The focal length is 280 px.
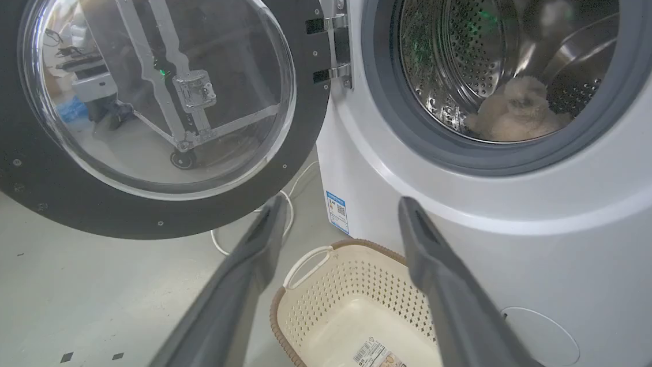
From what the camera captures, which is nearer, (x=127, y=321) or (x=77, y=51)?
(x=77, y=51)

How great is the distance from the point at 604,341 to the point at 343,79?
0.538 meters

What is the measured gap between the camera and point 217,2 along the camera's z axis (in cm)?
35.1

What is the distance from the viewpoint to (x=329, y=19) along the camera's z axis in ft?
1.448

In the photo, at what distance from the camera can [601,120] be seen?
261 millimetres

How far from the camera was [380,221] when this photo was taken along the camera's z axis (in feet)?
1.929

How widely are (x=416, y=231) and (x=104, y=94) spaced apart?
1.309 feet

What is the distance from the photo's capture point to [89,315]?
660 millimetres

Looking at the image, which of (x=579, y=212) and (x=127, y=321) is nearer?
(x=579, y=212)

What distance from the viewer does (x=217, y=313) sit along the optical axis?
0.065 metres

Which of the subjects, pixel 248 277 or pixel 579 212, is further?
pixel 579 212

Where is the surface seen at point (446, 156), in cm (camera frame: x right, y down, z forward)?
(18.1, -4.1, 42.0)

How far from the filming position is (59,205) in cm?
33.6

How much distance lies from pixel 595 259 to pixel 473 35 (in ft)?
1.823

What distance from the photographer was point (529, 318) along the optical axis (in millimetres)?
407

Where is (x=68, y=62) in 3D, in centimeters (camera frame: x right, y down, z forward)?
(-28.8, -13.5, 31.1)

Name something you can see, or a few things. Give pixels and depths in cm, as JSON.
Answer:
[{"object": "metal hinge", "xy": [336, 46], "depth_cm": 46.5}]

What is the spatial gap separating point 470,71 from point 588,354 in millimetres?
613
